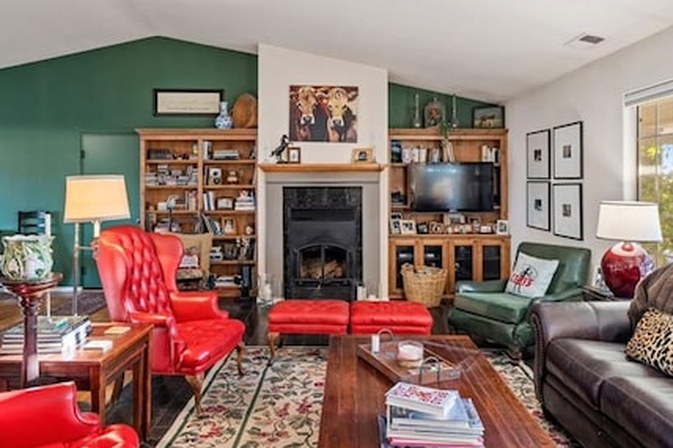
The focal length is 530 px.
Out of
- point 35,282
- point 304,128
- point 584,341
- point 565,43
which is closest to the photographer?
point 35,282

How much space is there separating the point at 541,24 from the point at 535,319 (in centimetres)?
213

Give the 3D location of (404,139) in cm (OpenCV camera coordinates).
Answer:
(83, -105, 644)

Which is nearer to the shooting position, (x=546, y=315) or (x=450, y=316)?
(x=546, y=315)

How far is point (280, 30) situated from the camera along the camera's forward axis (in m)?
5.29

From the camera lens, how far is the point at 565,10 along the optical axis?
11.3ft

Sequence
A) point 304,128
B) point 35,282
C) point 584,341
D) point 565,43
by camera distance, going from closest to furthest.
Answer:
point 35,282
point 584,341
point 565,43
point 304,128

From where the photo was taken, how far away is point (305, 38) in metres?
5.39

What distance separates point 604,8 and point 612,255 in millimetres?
1600

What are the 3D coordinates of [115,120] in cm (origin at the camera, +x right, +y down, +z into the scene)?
(-280, -132, 656)

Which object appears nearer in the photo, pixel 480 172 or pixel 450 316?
pixel 450 316

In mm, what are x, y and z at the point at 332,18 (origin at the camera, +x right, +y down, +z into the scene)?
(-36, -1822, 4566)

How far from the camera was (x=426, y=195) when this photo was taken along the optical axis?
6288 mm

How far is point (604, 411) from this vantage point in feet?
7.86

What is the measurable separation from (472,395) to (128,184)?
549 cm

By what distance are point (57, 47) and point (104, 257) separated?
4.16 m

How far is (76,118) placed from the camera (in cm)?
656

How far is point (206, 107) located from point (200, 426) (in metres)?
4.44

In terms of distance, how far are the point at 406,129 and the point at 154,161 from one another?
3.08m

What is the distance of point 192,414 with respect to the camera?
3.16 metres

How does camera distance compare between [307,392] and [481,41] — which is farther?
[481,41]

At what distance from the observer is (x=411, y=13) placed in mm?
4080

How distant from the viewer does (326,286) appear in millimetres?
6278
